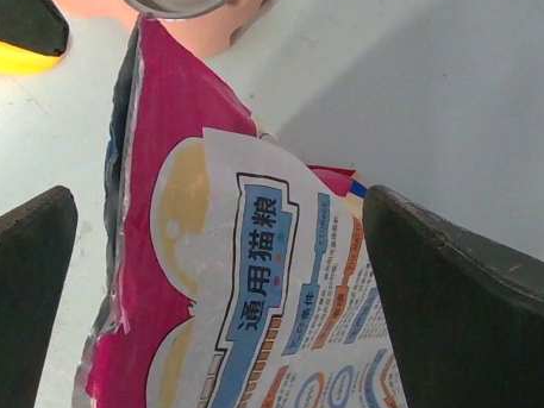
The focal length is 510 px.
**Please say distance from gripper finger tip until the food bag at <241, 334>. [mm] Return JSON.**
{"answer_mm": 67}

